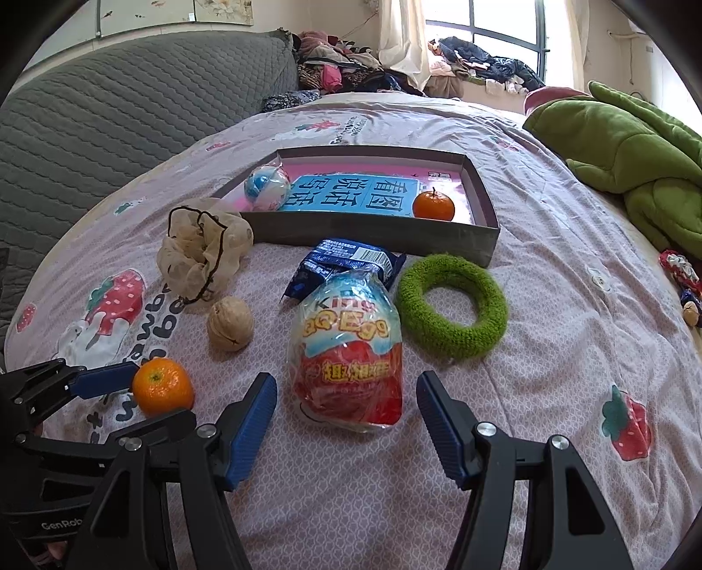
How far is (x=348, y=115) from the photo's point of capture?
63.4 centimetres

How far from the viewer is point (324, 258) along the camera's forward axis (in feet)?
0.555

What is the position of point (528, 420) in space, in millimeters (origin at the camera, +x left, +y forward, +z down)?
(-97, 113, 62)

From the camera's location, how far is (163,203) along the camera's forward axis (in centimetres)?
35.2

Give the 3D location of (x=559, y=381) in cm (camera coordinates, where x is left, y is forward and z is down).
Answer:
(-12.9, 12.3, 4.5)

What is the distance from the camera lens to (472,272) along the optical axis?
0.553 feet

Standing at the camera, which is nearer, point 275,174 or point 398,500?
point 398,500

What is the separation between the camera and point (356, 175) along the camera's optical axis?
1.097 feet

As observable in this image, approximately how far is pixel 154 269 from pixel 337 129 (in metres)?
0.502

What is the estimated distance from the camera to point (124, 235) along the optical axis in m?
0.299

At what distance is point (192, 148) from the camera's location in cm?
62.0

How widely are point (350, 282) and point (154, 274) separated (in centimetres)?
22.6

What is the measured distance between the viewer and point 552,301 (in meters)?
0.166

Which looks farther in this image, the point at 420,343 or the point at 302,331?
the point at 420,343

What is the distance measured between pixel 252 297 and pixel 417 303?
0.365 feet

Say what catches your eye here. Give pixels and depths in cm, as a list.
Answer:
- wrapped egg (346,350): 10.4 cm

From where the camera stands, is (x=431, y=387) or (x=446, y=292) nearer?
(x=431, y=387)

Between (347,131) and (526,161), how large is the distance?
383 millimetres
